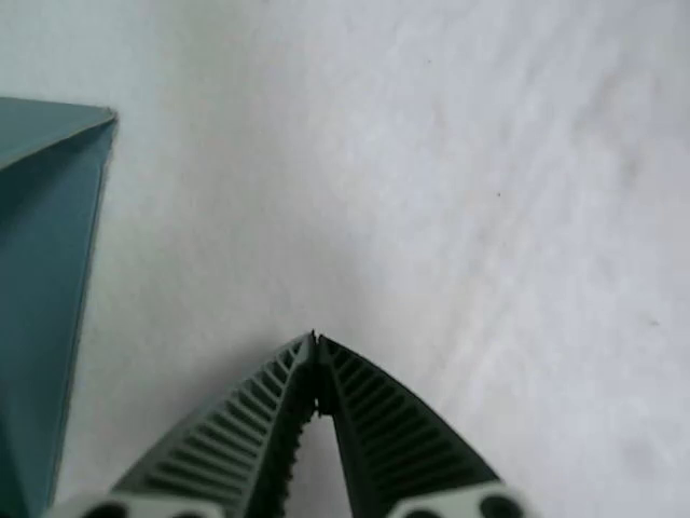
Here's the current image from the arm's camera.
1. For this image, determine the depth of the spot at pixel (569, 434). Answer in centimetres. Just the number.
13
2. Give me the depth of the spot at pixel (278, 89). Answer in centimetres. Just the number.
15
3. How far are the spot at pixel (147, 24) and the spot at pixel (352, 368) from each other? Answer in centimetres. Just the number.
13
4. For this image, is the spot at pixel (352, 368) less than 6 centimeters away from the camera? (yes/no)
No.
